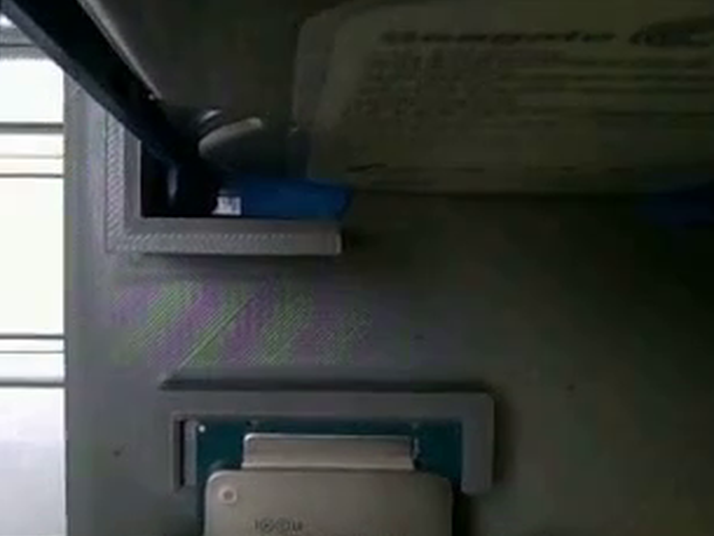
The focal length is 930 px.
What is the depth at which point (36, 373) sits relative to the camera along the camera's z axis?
167 millimetres

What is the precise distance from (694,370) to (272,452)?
0.077m

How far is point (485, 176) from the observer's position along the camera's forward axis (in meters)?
0.133

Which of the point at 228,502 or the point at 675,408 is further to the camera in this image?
the point at 675,408

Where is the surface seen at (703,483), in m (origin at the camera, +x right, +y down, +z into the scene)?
(0.062, 0.039, 0.171)

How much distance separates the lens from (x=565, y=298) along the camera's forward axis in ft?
0.549

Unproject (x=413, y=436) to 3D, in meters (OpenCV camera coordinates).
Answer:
(0.009, 0.028, 0.156)

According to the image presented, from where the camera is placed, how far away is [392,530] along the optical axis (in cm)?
15.2

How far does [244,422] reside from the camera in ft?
0.502

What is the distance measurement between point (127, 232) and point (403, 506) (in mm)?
66

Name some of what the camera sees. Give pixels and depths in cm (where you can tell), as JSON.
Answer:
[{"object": "grey holder", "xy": [476, 441], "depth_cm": 15.5}, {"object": "silver hard drive", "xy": [658, 80]}]

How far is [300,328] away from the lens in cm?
16.3

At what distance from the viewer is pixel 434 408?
0.155 meters

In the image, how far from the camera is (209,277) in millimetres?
161

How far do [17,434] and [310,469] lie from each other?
5.7 cm

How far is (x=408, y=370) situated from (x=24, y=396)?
2.79 inches
